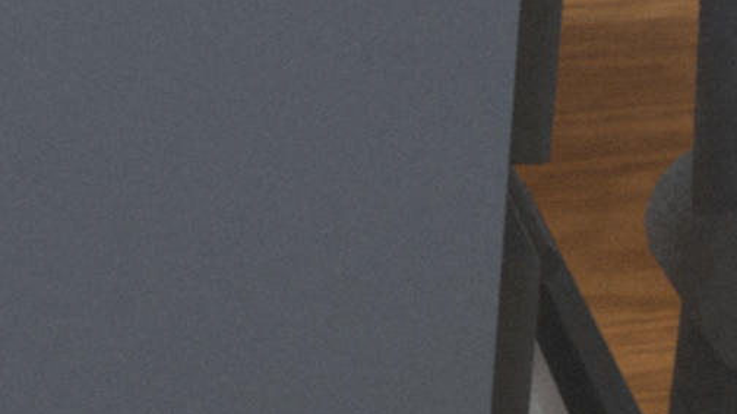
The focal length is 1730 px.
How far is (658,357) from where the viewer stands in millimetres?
1162

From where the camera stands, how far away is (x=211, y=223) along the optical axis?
25.3 cm

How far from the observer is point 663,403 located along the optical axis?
1.179 metres

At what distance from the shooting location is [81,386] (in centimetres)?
26.1

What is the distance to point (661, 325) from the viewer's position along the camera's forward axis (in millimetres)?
1151

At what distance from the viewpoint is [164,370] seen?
26.2 cm

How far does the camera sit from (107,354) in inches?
10.23

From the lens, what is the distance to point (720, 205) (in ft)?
2.521

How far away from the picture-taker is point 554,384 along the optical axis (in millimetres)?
573
